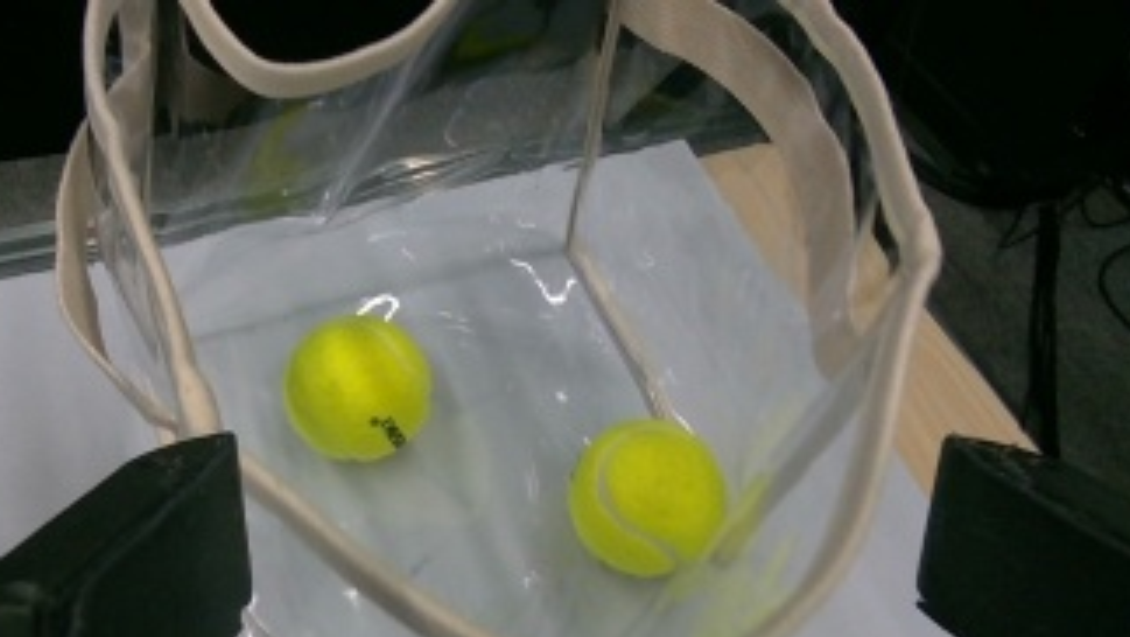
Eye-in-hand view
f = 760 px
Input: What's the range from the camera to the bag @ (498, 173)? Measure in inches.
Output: ~18.3 inches
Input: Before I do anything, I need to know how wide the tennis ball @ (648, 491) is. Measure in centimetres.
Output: ~5.9 centimetres
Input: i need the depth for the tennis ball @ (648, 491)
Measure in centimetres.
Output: ~30.3 centimetres
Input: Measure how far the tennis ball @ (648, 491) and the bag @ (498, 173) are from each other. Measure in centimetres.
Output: ~25.1 centimetres
